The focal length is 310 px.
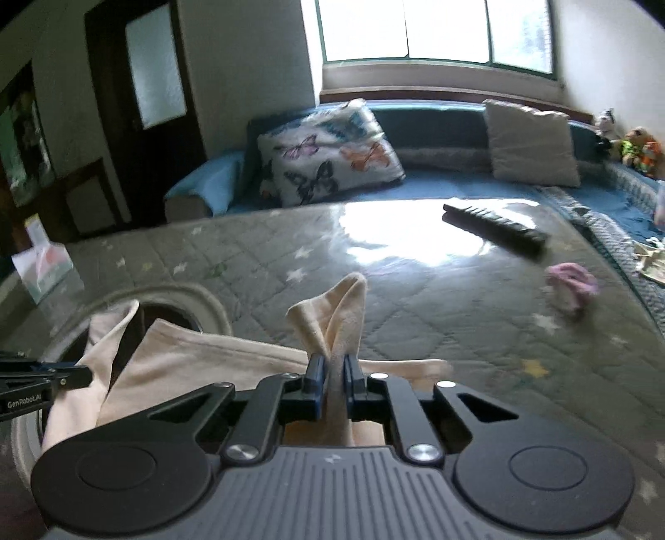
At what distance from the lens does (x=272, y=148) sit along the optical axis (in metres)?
1.402

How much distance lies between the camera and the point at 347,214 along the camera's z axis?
0.455 metres

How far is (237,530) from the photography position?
3.7cm

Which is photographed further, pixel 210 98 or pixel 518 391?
pixel 210 98

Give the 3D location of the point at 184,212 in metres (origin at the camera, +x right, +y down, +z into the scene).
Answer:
(-0.626, -0.319, 1.177)

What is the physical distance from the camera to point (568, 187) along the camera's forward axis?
131.5 centimetres

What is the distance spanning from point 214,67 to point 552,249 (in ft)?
6.557

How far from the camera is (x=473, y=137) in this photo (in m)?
1.485

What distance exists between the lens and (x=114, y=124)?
172.0 centimetres

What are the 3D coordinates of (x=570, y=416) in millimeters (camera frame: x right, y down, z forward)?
(180, 97, 167)

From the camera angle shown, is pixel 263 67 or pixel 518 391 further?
pixel 263 67

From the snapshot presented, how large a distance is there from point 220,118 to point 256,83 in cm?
32.4

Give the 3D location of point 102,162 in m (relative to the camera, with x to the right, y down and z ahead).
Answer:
(-1.843, -1.005, 1.807)

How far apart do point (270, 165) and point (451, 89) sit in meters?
1.504

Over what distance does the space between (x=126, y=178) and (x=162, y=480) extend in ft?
8.857

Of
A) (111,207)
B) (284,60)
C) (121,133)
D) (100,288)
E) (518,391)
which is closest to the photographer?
(518,391)

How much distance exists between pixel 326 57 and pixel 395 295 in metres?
2.485

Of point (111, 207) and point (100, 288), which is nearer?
point (100, 288)

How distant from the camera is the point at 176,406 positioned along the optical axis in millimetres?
76

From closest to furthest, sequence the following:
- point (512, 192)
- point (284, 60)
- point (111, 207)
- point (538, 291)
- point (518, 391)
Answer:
point (518, 391) → point (538, 291) → point (512, 192) → point (284, 60) → point (111, 207)

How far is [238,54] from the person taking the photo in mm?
1398

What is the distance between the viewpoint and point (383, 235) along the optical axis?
1.301 ft

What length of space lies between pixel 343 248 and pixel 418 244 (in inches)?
3.71
